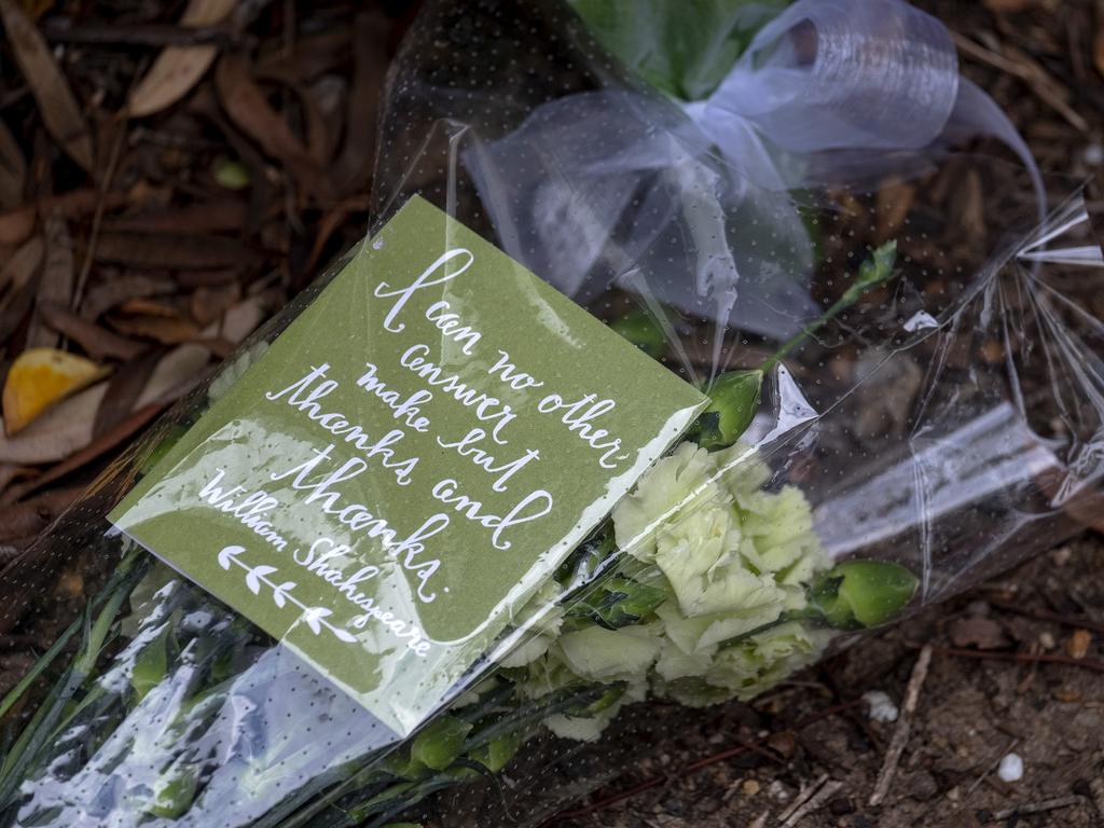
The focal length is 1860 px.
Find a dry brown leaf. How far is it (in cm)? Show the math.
Pixel: (363, 102)
Opposite edges: (350, 193), (376, 14)
Size in the image = sqrt((376 - 350)^2 + (193 - 14)^2) = 181 px
Real size ≈ 7.0 cm
Distance = focal length * real size / size in the image = 1860 * 7.0 / 181 = 71.9 cm
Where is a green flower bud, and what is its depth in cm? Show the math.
Pixel: (863, 593)
Opposite edges: (811, 602), (918, 582)
Size in the image = sqrt((918 - 811)^2 + (602 - 582)^2) = 109 px
Real size ≈ 3.2 cm
Distance = focal length * real size / size in the image = 1860 * 3.2 / 109 = 54.6 cm
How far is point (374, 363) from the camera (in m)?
0.53
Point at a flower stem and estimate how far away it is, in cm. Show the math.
Pixel: (849, 297)
Opposite edges: (763, 372), (895, 250)
Size in the image = sqrt((895 - 763)^2 + (372 - 250)^2) = 180 px
Real size ≈ 5.4 cm
Distance = focal length * real size / size in the image = 1860 * 5.4 / 180 = 55.8 cm
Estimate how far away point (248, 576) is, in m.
0.50
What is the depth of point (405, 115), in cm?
59.2
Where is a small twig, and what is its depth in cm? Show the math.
Pixel: (137, 33)
Opposite edges: (42, 31), (238, 38)
Size in the image = sqrt((238 - 42)^2 + (38 - 31)^2) = 196 px
Real size ≈ 7.6 cm
Distance = focal length * real size / size in the image = 1860 * 7.6 / 196 = 72.1 cm
